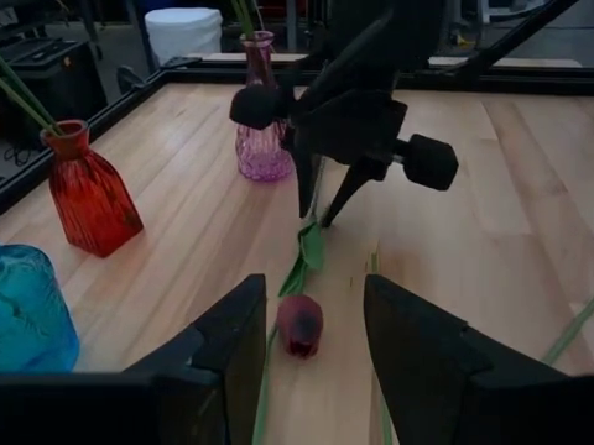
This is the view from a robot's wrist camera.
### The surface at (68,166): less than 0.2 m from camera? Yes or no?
No

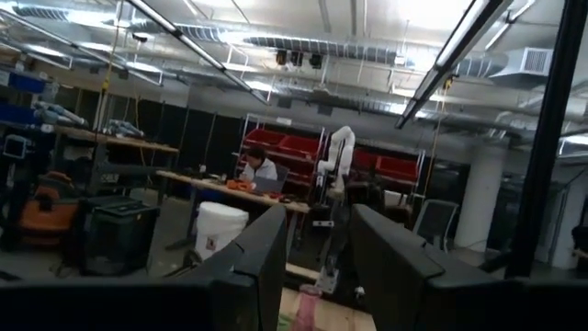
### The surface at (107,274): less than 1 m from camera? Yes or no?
No

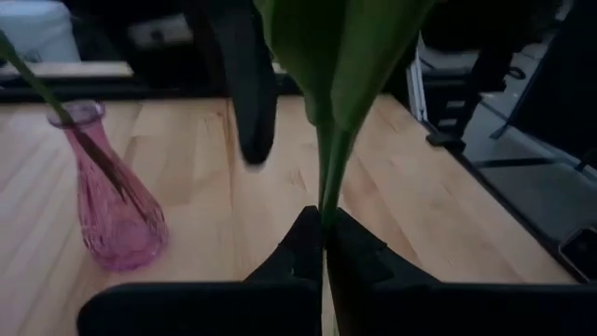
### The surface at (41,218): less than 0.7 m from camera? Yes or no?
Yes

